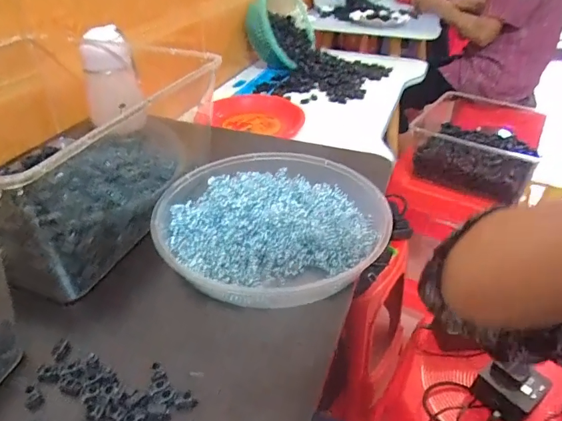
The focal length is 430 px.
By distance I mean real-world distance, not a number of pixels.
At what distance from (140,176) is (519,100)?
4.738 feet

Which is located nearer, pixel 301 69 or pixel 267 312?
pixel 267 312

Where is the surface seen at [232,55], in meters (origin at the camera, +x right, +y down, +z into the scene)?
(-0.152, -0.479, 1.320)

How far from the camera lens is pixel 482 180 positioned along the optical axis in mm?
1013

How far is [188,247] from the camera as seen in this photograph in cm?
42.6

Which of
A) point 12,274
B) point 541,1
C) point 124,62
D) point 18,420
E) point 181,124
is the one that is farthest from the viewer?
point 541,1

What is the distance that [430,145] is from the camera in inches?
42.99

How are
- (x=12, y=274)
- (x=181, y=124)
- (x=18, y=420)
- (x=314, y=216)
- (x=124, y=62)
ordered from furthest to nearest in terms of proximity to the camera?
(x=181, y=124) → (x=124, y=62) → (x=314, y=216) → (x=12, y=274) → (x=18, y=420)

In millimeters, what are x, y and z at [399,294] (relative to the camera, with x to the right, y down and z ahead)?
(302, 213, 1088)

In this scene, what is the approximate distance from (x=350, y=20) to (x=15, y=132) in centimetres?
119.1

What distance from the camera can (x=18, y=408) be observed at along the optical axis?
0.303 metres

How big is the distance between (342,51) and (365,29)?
0.133m

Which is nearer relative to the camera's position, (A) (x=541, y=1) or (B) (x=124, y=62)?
(B) (x=124, y=62)

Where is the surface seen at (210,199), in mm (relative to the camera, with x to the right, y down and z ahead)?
(-79, -12, 472)

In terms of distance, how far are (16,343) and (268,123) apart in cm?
68.1

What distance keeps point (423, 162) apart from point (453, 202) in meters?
0.118

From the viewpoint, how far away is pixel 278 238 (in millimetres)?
425

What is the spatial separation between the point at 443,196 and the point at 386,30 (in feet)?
2.163

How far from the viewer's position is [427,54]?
6.597 feet

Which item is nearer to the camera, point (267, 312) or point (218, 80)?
point (267, 312)

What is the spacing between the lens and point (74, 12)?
661 millimetres

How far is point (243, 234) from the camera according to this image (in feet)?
1.394

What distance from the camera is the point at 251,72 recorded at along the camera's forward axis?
51.62 inches
